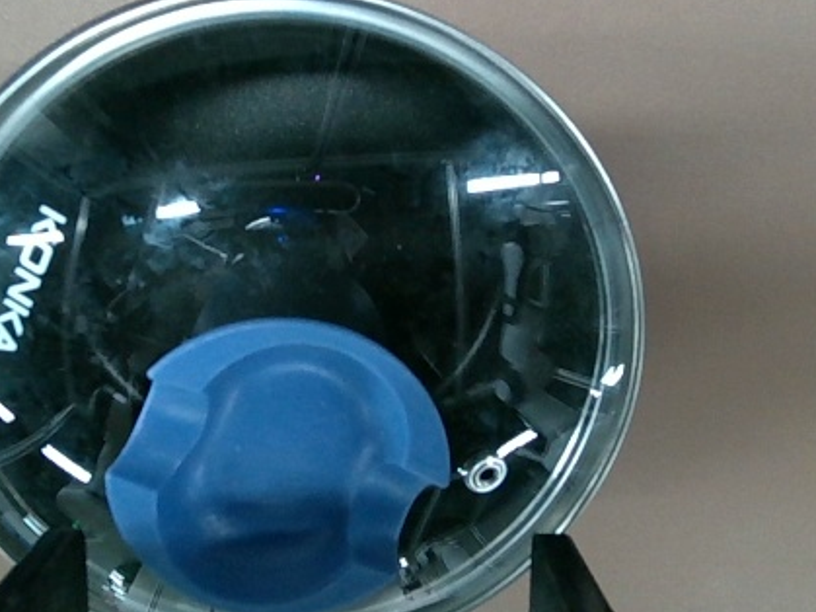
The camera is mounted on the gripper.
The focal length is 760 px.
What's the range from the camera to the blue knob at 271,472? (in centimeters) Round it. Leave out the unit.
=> 14
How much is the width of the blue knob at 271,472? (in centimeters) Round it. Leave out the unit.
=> 6
